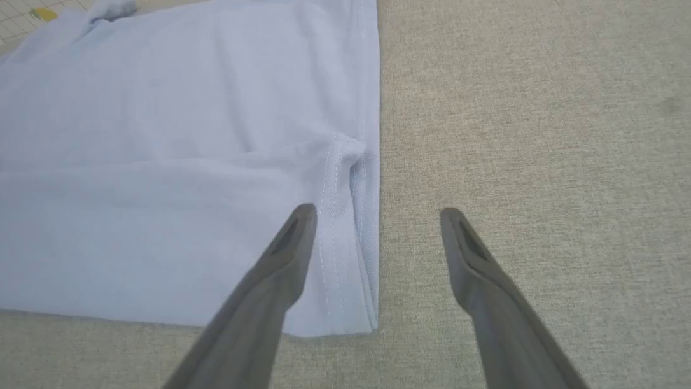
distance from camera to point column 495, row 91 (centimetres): 18.8
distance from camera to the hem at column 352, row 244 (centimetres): 15.7
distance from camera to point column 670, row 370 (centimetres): 12.4
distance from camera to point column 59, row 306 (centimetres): 19.5
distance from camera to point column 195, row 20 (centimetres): 27.8
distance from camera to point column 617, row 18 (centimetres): 19.1
